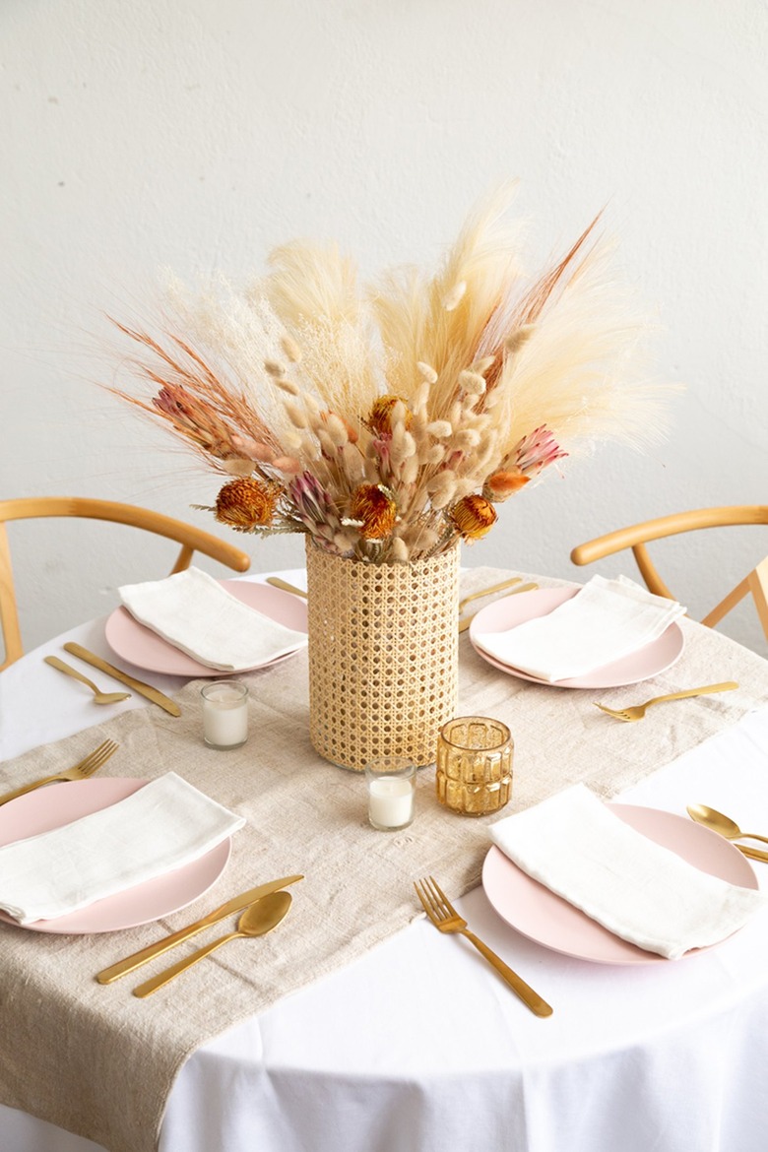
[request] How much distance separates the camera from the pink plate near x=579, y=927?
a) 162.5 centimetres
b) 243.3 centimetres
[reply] a) 162.5 centimetres
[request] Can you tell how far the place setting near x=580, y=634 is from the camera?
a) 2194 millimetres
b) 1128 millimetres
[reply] a) 2194 millimetres
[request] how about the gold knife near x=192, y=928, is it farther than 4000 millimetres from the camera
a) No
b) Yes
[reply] a) No
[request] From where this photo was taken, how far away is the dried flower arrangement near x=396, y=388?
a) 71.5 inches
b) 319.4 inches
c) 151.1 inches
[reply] a) 71.5 inches
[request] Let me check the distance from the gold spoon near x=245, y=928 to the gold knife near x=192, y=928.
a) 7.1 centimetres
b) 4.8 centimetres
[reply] b) 4.8 centimetres
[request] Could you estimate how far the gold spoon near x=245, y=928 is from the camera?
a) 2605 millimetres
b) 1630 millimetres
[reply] b) 1630 millimetres
